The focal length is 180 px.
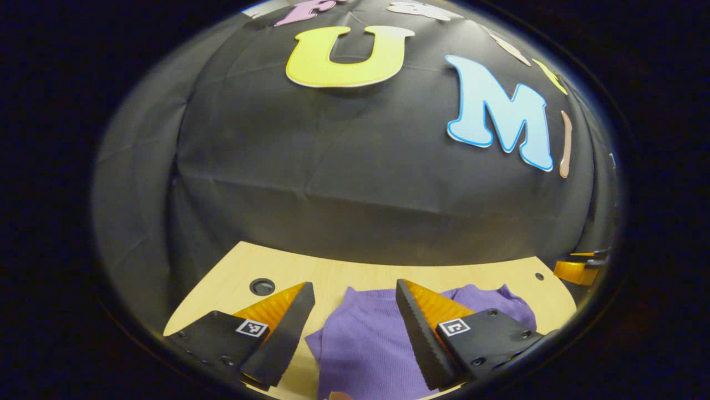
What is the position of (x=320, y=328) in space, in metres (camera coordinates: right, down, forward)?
(-0.062, 0.250, 0.237)

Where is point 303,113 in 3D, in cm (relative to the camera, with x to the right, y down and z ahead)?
(-12.2, -24.4, 35.9)

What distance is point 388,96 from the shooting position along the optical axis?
326 millimetres

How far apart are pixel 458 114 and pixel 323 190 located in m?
0.388

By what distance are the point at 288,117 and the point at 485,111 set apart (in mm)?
493

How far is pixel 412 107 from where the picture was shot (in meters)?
0.327

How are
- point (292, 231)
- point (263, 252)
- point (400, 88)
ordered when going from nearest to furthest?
point (400, 88) → point (263, 252) → point (292, 231)

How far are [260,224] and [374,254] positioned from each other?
346mm

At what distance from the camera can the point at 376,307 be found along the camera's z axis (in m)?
0.302

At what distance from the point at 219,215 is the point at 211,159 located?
0.228 metres

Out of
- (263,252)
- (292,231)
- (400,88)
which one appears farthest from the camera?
(292,231)

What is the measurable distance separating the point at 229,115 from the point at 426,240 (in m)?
0.699

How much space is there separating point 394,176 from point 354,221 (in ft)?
0.501

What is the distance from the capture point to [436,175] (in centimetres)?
36.6

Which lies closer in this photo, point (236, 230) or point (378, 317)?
point (378, 317)

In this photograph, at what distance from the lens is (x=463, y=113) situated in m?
0.306

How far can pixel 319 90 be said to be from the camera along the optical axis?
33.5 centimetres

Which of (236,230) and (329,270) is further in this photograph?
(236,230)

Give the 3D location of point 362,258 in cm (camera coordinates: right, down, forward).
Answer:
(2.0, 16.8, 46.7)

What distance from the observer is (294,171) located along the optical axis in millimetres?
408

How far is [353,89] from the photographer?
0.328m

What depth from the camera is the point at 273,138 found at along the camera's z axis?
386 mm

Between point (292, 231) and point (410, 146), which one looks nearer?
point (410, 146)
